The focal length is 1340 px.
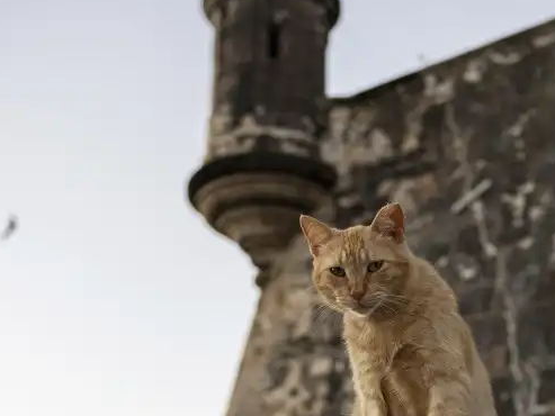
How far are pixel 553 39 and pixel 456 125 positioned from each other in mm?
875

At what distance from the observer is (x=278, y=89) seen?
961 cm

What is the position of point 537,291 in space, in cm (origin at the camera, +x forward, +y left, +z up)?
(820, -160, -52)

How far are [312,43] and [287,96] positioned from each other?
517 mm

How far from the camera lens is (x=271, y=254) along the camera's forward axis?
31.7ft

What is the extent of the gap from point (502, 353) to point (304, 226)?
473 centimetres

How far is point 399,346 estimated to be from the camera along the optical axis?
3.43m

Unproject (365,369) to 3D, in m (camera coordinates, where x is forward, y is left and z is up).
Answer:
(3.50, -0.23, -0.42)

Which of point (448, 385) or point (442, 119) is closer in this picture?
point (448, 385)

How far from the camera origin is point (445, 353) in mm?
3385

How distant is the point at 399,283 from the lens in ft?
11.5

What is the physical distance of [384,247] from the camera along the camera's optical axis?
352 centimetres

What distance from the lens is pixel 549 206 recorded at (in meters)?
8.35

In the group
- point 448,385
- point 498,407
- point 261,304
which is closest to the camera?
point 448,385

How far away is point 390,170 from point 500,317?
1515mm

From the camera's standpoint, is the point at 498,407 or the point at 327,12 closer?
the point at 498,407

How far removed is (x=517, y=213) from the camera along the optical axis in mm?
8486

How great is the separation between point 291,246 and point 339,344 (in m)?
0.90

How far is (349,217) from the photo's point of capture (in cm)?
932

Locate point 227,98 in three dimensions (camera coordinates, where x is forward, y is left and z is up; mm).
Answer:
(9684, 351, 786)

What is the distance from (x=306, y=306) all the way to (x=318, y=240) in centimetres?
563

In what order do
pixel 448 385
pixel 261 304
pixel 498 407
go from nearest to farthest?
1. pixel 448 385
2. pixel 498 407
3. pixel 261 304

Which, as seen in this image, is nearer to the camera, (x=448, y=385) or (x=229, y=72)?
(x=448, y=385)
